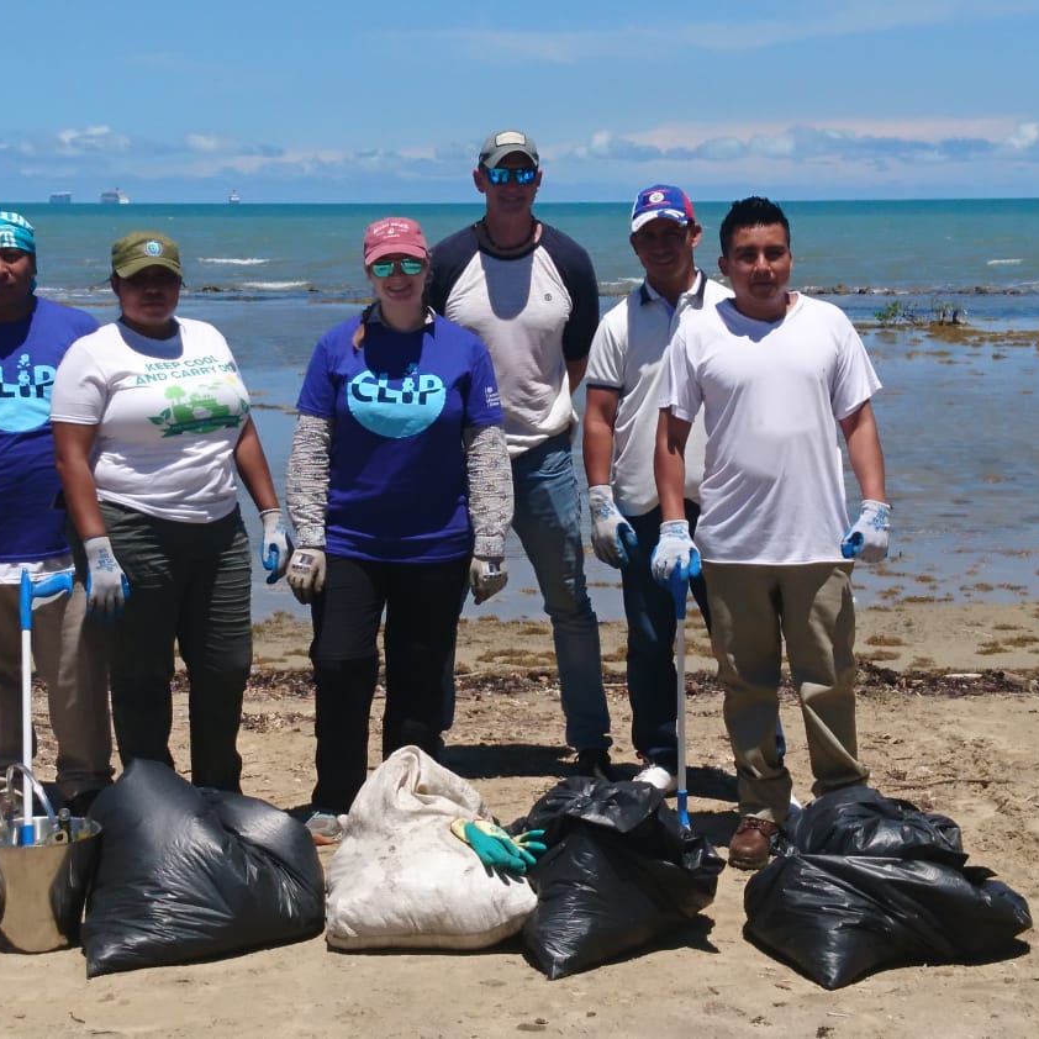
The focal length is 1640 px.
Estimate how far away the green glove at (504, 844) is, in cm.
416.0
